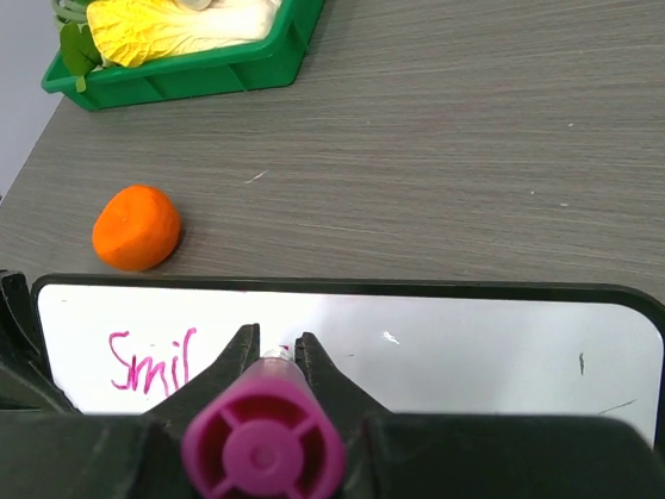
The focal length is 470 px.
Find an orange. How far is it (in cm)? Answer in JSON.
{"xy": [136, 231], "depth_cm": 40.4}
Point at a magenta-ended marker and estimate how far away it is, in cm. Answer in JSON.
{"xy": [263, 451], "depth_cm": 4.8}
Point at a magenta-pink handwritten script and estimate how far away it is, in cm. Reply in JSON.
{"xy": [147, 366], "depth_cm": 24.1}
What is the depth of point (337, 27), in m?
0.467
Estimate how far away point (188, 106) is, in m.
0.530
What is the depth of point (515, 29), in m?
0.371
